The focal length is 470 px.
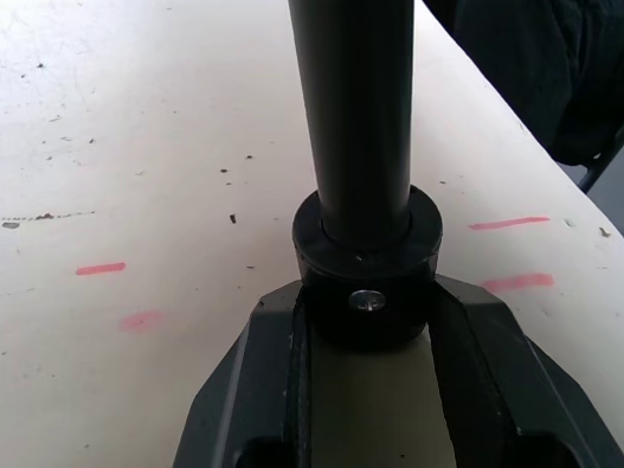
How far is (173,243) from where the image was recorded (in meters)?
0.122

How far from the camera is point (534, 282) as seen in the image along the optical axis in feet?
0.374

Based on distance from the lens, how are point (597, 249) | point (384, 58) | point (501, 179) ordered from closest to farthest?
point (384, 58) → point (597, 249) → point (501, 179)

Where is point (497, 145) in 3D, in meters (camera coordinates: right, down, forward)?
(0.063, -0.030, 0.155)

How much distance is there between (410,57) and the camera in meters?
0.064

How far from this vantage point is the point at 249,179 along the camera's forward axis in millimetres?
141

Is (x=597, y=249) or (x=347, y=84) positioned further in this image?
(x=597, y=249)

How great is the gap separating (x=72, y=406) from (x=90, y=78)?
0.141 meters

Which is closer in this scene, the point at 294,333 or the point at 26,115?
the point at 294,333

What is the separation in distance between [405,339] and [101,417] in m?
0.063

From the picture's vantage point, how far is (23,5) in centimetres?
24.1

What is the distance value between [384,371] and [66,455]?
63mm

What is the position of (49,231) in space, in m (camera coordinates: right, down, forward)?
(-0.071, -0.001, 0.127)

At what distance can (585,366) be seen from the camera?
0.098 meters

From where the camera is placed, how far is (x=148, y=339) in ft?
0.338

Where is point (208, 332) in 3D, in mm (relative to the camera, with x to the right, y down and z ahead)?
(-23, 22, 103)

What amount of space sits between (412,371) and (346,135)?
2.16 inches

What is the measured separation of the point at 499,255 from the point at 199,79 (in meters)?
0.132

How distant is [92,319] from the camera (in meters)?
0.108

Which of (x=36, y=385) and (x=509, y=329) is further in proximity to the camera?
(x=36, y=385)

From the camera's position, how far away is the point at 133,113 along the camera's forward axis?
16.9cm

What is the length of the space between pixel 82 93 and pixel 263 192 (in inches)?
3.73

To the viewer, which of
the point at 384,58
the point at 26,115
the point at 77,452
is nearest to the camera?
the point at 384,58
